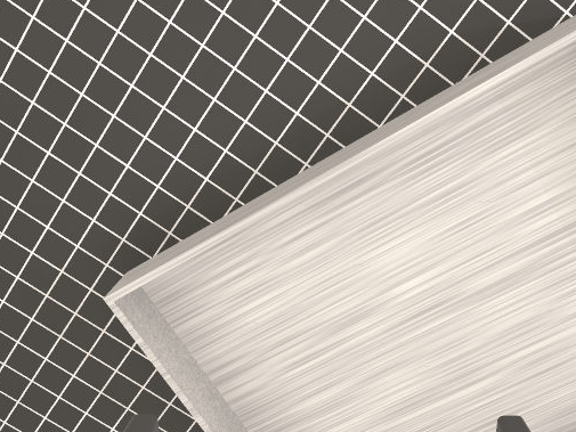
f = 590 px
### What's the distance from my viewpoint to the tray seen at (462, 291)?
about 28.2 centimetres

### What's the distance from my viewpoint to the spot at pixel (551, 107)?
about 25.0 centimetres

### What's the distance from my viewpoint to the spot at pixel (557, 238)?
about 26.8 centimetres

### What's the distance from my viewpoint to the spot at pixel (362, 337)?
about 29.6 centimetres

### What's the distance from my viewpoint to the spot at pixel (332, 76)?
about 25.9 centimetres

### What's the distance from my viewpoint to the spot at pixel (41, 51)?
about 27.0 centimetres

